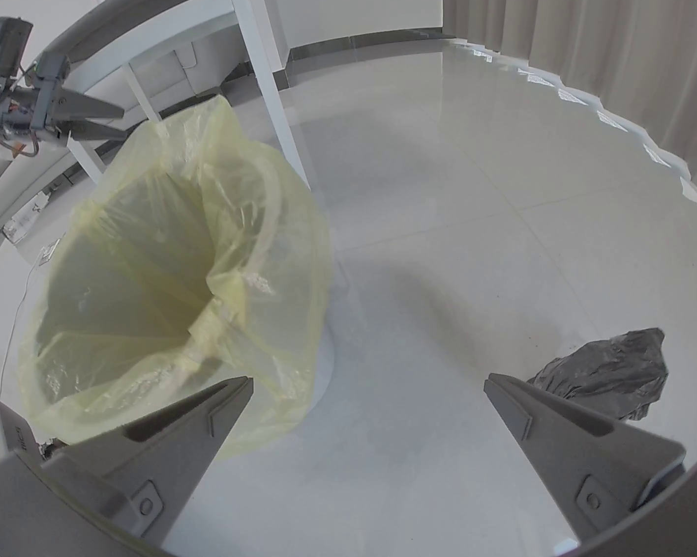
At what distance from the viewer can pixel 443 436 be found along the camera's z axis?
0.24 meters

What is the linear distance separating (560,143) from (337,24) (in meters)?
1.67

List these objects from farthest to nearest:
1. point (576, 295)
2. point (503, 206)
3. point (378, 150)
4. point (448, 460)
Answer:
point (378, 150) > point (503, 206) > point (576, 295) > point (448, 460)

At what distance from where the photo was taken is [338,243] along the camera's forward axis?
1.357 feet

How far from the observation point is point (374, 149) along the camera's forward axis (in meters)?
0.55

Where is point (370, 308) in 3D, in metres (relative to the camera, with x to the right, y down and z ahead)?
(0.030, 0.041, 0.342)

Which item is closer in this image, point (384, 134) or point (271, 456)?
point (271, 456)

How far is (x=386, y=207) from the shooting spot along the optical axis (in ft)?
1.44

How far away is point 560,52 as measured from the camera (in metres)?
0.60

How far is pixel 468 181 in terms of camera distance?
17.19 inches

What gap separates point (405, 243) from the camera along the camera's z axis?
386 mm

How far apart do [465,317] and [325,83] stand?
3.728ft

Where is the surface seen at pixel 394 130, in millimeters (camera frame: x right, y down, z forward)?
(117, -382, 586)

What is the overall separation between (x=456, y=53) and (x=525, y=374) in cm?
165.9

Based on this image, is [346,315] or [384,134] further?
[384,134]

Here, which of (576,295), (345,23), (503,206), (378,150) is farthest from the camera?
(345,23)

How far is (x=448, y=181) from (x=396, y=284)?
0.25 m

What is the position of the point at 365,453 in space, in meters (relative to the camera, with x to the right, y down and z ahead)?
(0.016, 0.192, 0.251)

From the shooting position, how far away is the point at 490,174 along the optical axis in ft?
1.44

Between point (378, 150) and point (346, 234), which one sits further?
point (378, 150)

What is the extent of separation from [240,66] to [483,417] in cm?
211.2

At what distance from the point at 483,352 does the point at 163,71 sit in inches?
58.22

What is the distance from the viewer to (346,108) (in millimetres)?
721
